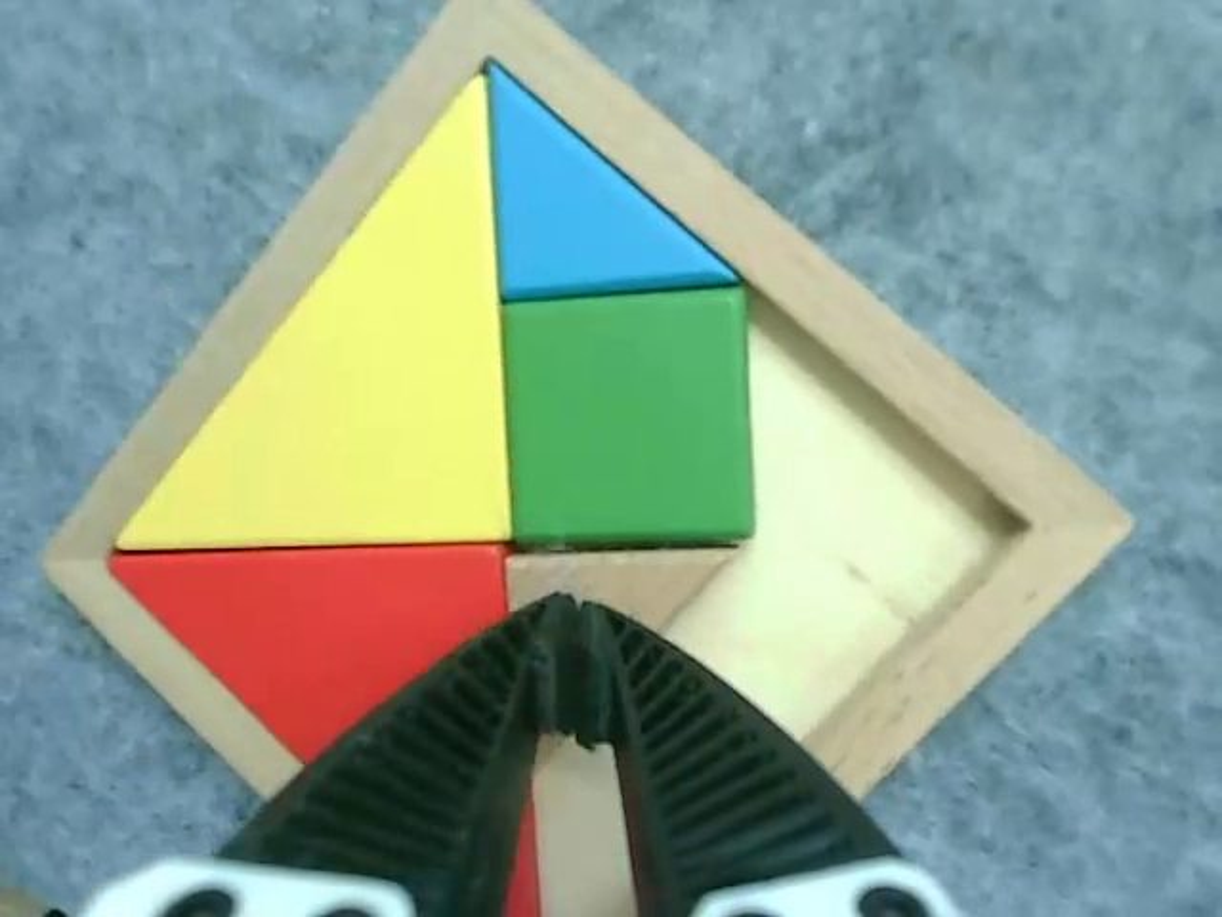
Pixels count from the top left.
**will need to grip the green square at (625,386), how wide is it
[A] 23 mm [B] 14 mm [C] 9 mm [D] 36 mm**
[D]

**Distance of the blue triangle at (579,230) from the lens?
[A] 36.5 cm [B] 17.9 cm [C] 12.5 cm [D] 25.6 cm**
[C]

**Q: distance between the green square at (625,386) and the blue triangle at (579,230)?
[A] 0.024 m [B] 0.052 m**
[A]

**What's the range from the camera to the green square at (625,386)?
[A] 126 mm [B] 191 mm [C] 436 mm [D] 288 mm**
[A]

